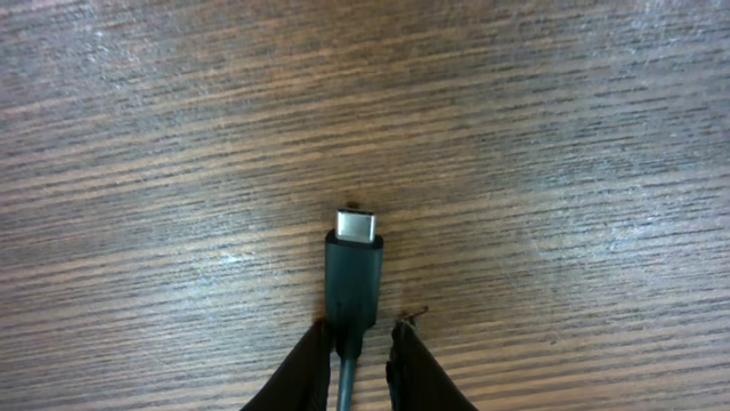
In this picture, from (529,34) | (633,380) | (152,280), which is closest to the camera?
(529,34)

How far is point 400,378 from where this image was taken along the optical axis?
76mm

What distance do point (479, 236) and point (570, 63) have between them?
3.8cm

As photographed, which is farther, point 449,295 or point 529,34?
point 449,295

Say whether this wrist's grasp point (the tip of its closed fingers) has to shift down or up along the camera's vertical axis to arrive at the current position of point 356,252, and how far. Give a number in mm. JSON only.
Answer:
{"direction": "up", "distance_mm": 25}

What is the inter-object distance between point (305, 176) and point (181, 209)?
0.090 ft

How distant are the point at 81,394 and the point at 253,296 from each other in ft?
0.209

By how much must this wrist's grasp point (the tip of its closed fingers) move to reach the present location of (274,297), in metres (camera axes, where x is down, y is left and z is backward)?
(-0.013, 0.021, 0.006)

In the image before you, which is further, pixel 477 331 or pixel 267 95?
pixel 477 331

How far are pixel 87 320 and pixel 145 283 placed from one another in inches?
0.82

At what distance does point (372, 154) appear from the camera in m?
0.073

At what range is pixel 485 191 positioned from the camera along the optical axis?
3.04 inches

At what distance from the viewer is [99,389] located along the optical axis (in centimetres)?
10.3

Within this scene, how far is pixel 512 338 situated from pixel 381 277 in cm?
4.1

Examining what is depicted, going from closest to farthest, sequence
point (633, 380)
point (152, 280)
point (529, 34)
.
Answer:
1. point (529, 34)
2. point (152, 280)
3. point (633, 380)

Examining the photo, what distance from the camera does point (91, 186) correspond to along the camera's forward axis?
75 millimetres

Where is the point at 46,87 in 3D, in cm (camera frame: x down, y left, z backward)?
(-2.1, 5.7, -6.6)

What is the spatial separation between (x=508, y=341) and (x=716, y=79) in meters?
0.072

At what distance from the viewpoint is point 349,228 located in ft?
0.258

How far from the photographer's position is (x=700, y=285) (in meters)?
0.090

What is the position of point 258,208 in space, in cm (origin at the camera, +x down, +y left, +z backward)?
(0.1, 2.2, -7.8)

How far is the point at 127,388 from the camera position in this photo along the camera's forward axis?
10.3cm

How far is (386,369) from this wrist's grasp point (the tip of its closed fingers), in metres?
0.014

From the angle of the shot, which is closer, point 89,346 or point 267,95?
point 267,95

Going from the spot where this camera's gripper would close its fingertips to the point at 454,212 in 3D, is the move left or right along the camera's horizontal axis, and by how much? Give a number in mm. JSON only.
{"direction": "right", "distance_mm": 20}

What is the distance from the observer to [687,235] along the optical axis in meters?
0.084

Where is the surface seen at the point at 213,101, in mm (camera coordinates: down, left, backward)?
(-19, 27, -68)
